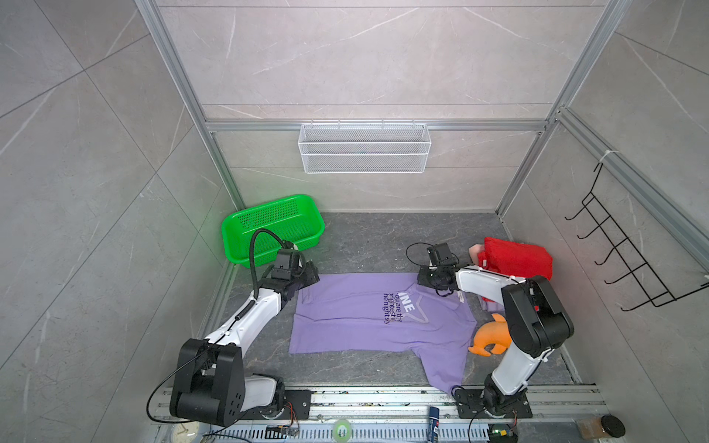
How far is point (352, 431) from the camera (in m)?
0.716
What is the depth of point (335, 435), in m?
0.704
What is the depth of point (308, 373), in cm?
80.9
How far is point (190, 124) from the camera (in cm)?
89.1
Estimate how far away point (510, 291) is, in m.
0.506
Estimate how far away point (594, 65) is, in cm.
78.2
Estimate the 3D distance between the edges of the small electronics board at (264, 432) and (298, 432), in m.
0.112
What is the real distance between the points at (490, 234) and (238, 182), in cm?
109.5
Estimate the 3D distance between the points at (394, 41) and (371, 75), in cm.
10.7
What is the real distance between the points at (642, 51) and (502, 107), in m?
0.328
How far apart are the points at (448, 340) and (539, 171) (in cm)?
72.4
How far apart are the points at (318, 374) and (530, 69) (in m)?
1.120
